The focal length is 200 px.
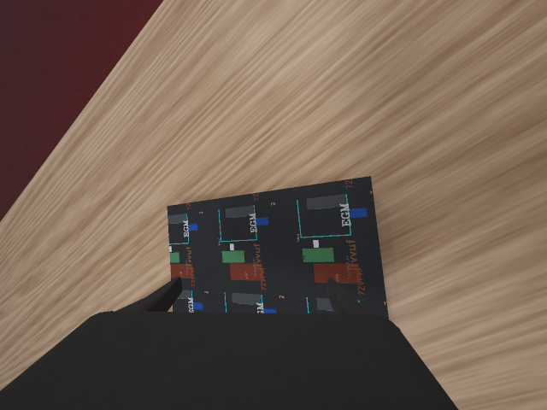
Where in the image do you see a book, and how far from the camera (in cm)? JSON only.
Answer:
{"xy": [278, 250], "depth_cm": 16.0}

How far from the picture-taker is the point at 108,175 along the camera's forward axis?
27.2 cm

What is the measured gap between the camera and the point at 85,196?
0.950 ft

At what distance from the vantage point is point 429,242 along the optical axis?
0.14m

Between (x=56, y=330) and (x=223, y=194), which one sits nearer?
(x=223, y=194)

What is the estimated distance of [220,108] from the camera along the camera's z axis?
206 mm

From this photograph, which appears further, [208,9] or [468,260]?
[208,9]

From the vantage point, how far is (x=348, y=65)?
0.16 m

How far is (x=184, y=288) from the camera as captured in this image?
0.19m

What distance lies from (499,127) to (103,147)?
1.342 feet

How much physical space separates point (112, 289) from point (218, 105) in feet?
0.89

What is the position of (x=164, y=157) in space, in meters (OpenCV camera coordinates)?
(-0.128, -0.056, 0.233)

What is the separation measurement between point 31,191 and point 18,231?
8.3 cm

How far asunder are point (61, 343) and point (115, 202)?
0.25 meters

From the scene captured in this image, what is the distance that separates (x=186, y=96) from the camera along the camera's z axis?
0.22 meters

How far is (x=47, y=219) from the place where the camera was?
12.91 inches

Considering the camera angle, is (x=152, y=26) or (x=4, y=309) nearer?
(x=152, y=26)

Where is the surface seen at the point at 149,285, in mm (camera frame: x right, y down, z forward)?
(-146, 96, 236)
